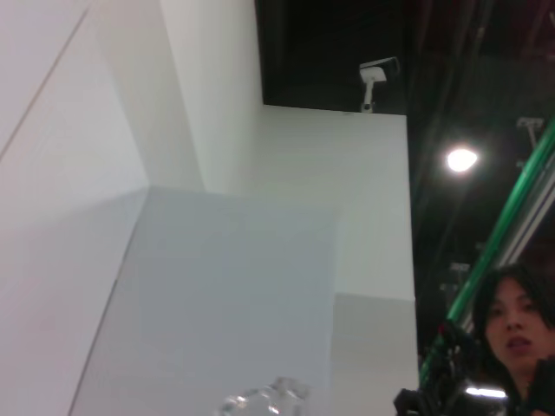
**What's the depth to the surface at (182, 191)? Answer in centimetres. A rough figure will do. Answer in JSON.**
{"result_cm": 110}

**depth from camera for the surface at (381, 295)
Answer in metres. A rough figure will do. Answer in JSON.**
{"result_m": 2.21}

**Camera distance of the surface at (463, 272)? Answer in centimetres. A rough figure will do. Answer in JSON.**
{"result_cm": 608}

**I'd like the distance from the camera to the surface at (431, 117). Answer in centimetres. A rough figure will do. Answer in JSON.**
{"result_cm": 442}

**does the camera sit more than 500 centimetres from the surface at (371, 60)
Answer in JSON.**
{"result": false}

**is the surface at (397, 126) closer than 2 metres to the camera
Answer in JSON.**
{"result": false}

